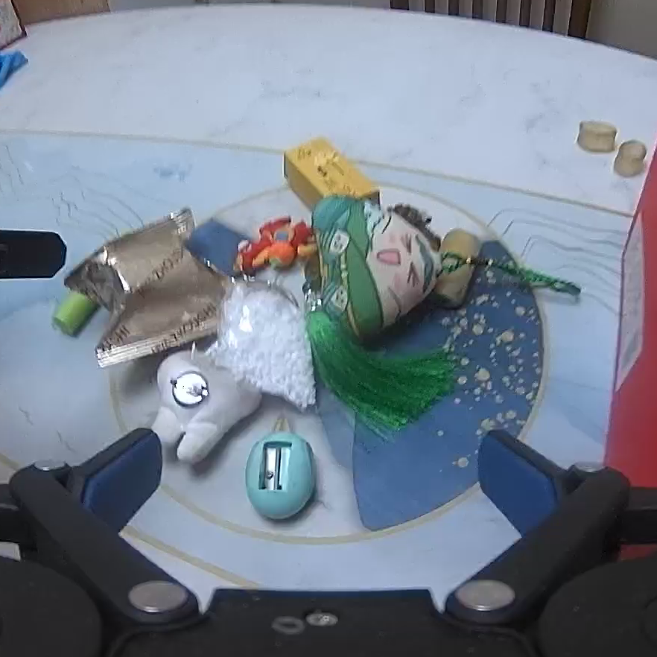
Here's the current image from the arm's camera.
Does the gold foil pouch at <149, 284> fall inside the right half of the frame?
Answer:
No
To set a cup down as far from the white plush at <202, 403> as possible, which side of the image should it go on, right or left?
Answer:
Right
